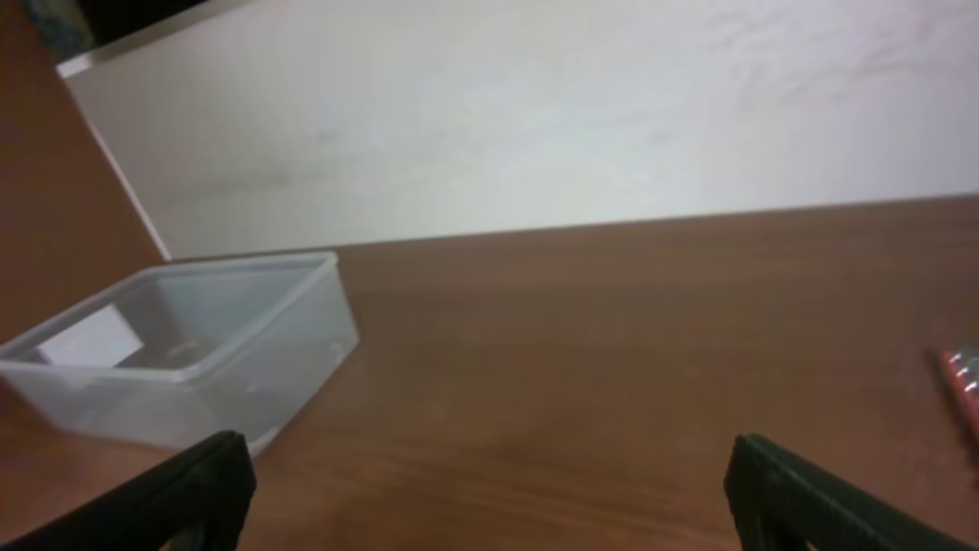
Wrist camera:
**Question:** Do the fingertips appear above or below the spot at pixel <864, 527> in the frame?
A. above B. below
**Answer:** A.

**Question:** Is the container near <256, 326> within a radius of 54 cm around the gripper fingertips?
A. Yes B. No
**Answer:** A.

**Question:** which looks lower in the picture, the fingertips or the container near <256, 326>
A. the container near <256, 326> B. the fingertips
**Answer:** B.

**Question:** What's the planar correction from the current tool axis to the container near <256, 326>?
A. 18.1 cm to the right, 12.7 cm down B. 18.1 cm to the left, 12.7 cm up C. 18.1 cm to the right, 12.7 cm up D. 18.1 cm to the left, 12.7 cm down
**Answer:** D.

